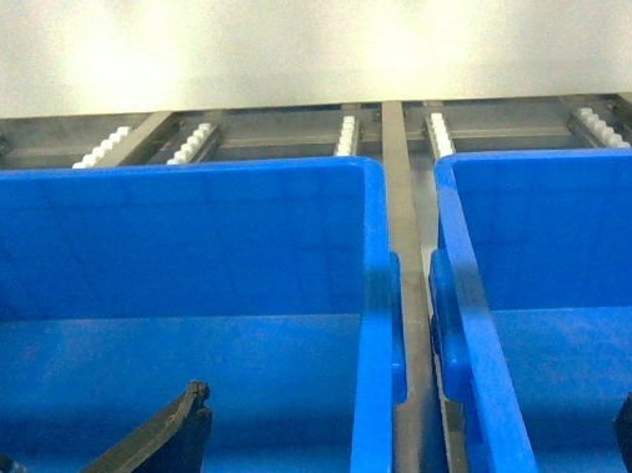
Measured sideways from the fingers, the position of the blue box seen at 207,221 is 146 millimeters left.
Along where the gripper points, the separation between its tips and the blue box seen at 207,221 is 316 millimeters.
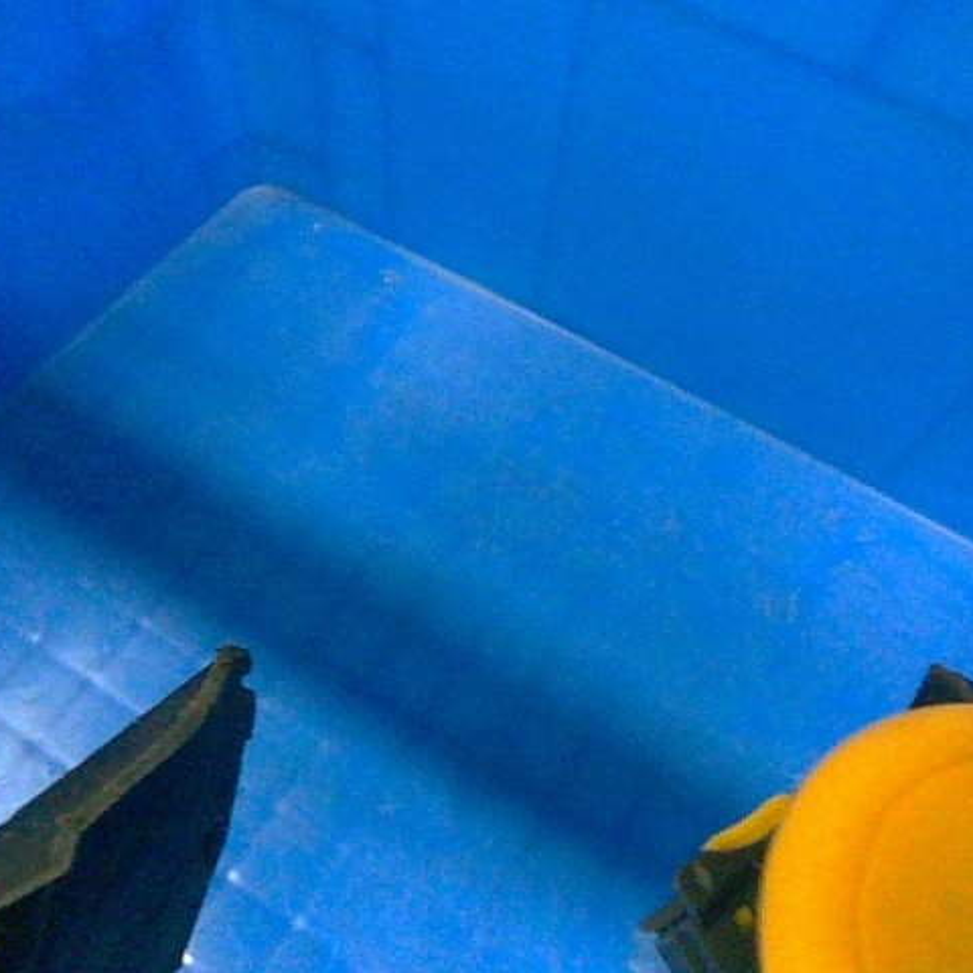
Measured sideways from the fingers, the position of the yellow button seen at 959,854 is 28 millimeters right.
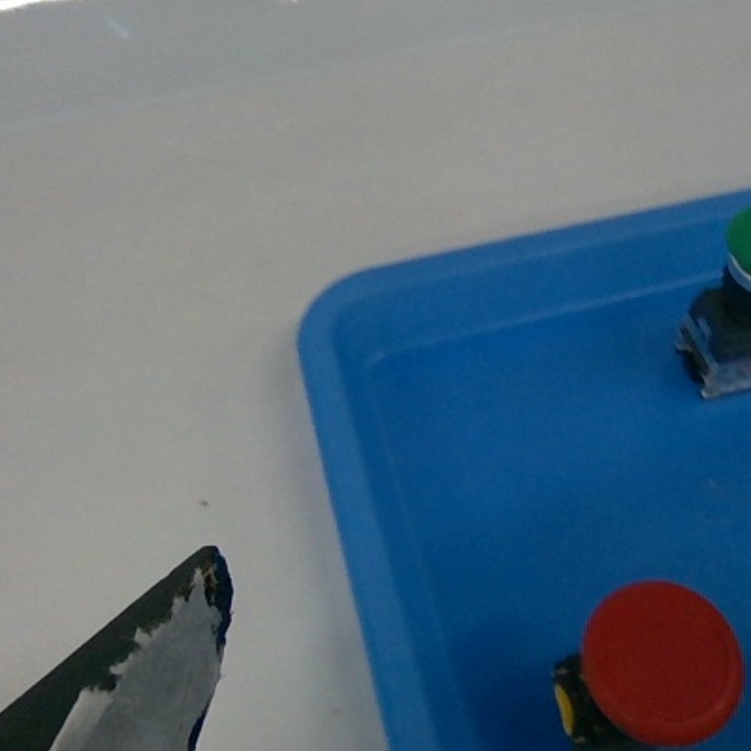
Measured sideways from the fingers, the position of the red button seen at 665,665 is 34 millimeters right.
